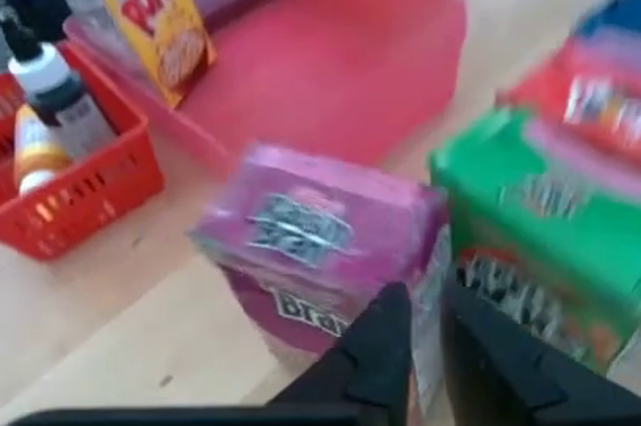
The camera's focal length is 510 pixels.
Query: The pink tray at pixel [328, 80] vs. the pink-lidded box at pixel [317, 229]: which is farther from the gripper fingertips? Answer in JSON.
Result: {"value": "pink tray"}
Query: Direction in the image for moving the pink tray at pixel [328, 80] to the green box at pixel [582, 257]? Answer up or down. Answer in JSON.
Result: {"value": "down"}
Query: Taking the pink tray at pixel [328, 80] as the fixed target, in which direction, right or left, must the green box at pixel [582, 257] travel within the frame? Answer in JSON.
Result: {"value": "left"}
